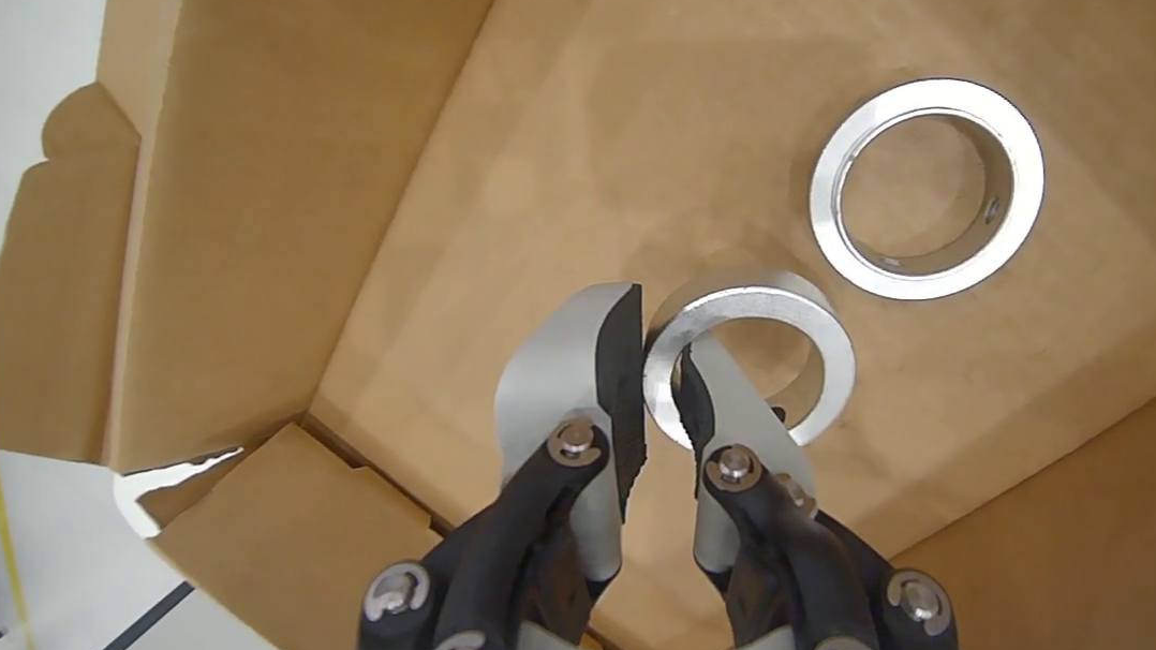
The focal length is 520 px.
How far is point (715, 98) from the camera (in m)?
0.129
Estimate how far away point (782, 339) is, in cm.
14.9
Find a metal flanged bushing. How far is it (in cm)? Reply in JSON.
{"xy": [1009, 149], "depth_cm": 10.5}
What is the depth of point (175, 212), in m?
0.119
